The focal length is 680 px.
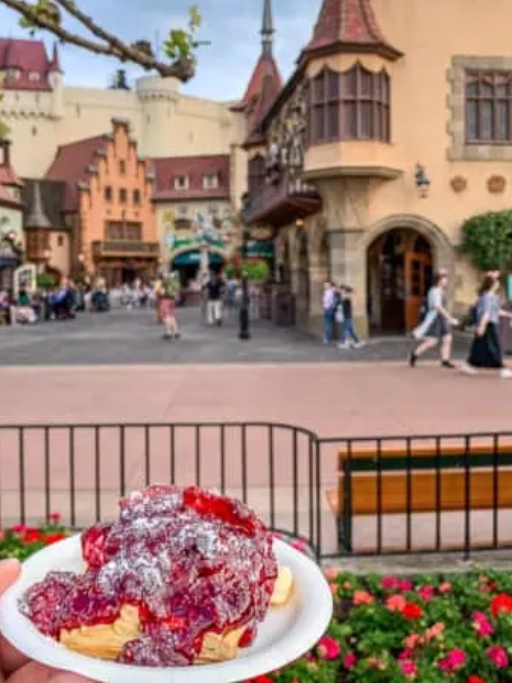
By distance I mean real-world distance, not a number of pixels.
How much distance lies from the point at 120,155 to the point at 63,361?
144 feet

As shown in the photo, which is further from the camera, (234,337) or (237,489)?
(234,337)

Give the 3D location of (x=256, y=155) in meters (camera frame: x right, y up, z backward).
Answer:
(0.00, 8.49, -30.59)

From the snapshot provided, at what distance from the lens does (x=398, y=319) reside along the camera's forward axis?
74.5ft

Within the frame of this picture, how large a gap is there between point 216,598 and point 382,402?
8.70 meters

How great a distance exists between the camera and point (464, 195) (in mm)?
18807

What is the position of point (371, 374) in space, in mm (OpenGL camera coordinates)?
(2134, -594, -12781)

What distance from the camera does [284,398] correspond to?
10.3 metres

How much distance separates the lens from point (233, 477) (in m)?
6.50

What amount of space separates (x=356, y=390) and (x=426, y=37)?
39.3 ft

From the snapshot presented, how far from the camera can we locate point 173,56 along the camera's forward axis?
15.9ft

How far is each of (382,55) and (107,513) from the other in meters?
15.7

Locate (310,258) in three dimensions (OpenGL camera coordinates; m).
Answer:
(1.70, 2.59, -21.19)

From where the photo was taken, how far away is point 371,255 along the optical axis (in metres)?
23.9

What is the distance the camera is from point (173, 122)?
66667 mm

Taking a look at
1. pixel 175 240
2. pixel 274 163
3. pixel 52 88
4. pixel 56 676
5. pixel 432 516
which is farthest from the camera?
pixel 52 88

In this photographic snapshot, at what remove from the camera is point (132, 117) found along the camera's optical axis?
66.8 m

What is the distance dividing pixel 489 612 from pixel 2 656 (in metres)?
3.05

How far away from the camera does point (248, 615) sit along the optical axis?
4.67 ft

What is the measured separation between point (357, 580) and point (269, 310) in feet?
79.2

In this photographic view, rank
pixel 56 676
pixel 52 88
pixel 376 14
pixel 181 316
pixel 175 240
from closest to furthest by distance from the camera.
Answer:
pixel 56 676 < pixel 376 14 < pixel 181 316 < pixel 175 240 < pixel 52 88

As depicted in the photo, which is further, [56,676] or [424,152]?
[424,152]

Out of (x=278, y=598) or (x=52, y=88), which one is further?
(x=52, y=88)
